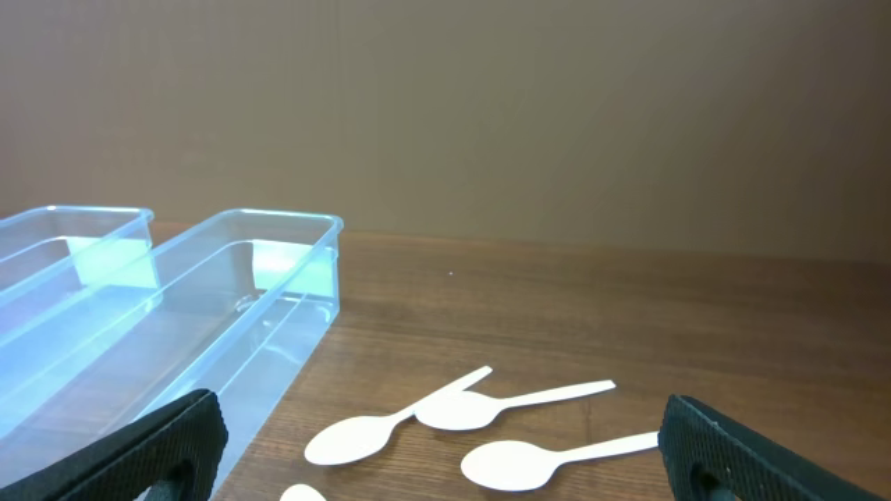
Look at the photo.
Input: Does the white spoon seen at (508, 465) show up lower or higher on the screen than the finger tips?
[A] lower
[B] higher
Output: A
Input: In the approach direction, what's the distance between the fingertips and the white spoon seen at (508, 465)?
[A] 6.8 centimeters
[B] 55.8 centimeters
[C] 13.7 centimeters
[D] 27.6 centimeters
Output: C
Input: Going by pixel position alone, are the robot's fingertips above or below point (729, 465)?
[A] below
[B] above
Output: B
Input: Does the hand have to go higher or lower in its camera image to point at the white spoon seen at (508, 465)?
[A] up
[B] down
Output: B
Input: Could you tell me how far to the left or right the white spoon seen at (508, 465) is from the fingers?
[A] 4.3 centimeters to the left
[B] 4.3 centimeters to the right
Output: B
